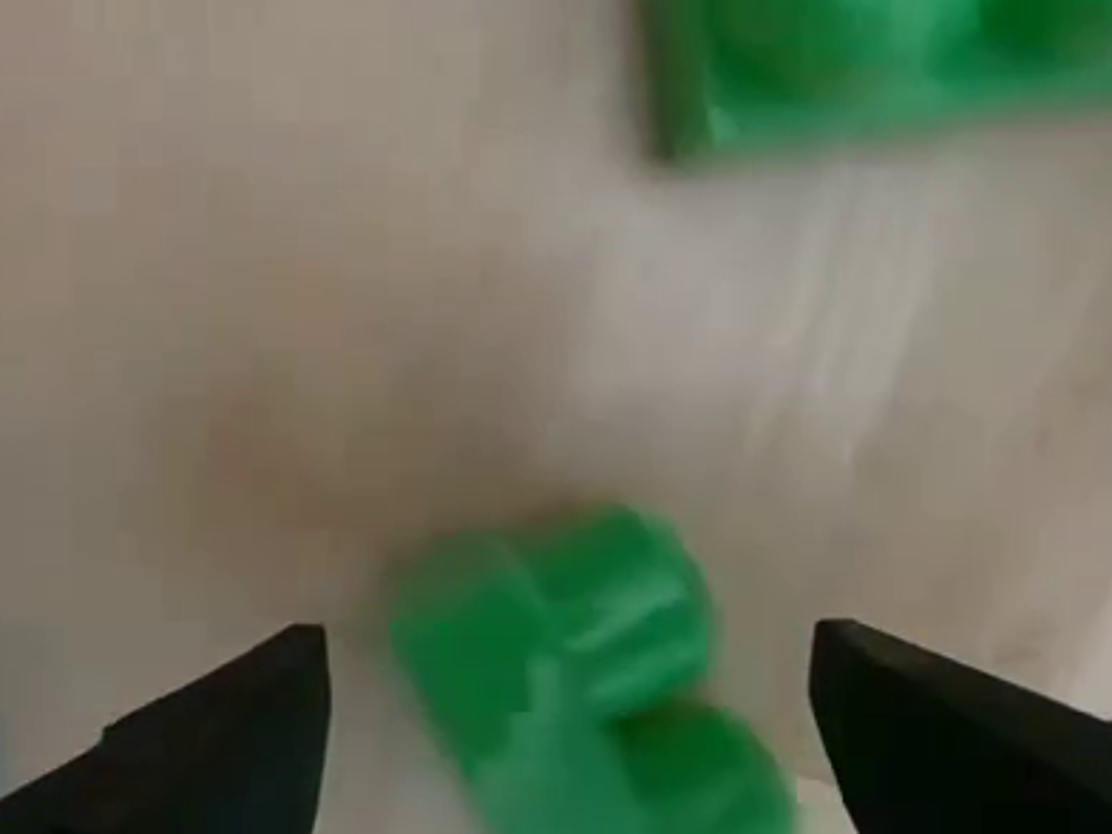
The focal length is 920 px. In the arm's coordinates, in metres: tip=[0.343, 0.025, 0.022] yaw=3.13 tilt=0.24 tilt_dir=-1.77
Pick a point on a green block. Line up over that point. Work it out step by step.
Green block: at (551, 622)
Going straight down, the gripper lands at: (575, 654)
Offset right in the image ~ -0.003 m
Offset up in the image ~ 0.005 m
Image right, in the arm's axes = (cos(yaw), sin(yaw)) = (cos(3.13), sin(3.13)) = (-1.000, 0.012)
Image up, in the arm's axes = (-sin(yaw), cos(yaw)) = (-0.012, -1.000)
Move = offset right * image right + offset up * image up = -0.003 * (-1.000, 0.012) + 0.005 * (-0.012, -1.000) = (0.003, -0.005) m
Target = tip + move = (0.343, 0.025) + (0.003, -0.005) = (0.346, 0.020) m
Distance to move = sqrt(0.003**2 + (-0.005)**2) = 0.006 m
Lined up before moving (within 0.02 m)? 0.006 < 0.02, so yes
